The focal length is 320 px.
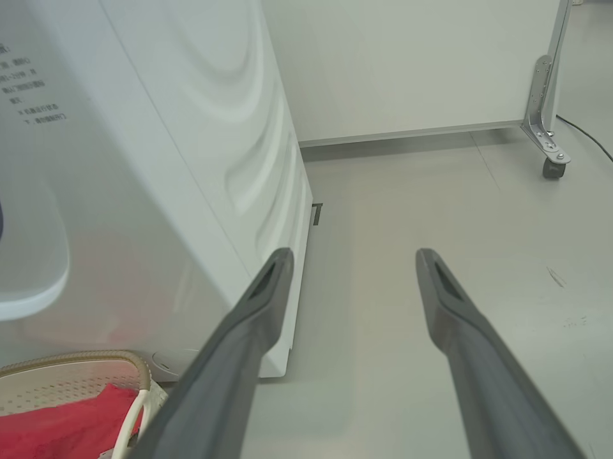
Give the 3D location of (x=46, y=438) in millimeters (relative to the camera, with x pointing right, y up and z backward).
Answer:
(-332, -267, -395)

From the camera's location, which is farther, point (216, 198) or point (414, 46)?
point (414, 46)

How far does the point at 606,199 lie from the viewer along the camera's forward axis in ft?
2.11

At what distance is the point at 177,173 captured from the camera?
0.28 m

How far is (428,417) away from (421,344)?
0.12 meters

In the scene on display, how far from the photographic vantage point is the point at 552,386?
400 mm

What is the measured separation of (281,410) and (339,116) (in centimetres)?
72.4

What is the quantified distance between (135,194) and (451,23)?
2.577 feet

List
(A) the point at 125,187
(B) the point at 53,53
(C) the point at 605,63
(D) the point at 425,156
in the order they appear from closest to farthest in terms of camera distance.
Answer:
(B) the point at 53,53 → (A) the point at 125,187 → (D) the point at 425,156 → (C) the point at 605,63

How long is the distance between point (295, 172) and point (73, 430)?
22.10 inches

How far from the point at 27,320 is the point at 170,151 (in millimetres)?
303

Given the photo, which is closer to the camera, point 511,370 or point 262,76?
point 511,370

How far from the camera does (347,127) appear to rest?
889 millimetres

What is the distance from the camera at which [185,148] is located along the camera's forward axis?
29.6cm

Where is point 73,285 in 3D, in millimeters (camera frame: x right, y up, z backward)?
(-236, -57, -331)

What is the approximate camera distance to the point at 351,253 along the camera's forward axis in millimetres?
695

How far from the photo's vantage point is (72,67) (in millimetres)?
194

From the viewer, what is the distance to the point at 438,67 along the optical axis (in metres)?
0.76

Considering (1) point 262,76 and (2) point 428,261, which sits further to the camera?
(1) point 262,76

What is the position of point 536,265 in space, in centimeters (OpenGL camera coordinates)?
(45.0, -6.8, -56.1)

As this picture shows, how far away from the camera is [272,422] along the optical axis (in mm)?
458

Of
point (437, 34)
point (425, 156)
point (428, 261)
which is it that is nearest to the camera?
point (428, 261)

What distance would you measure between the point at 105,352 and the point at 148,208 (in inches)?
11.44
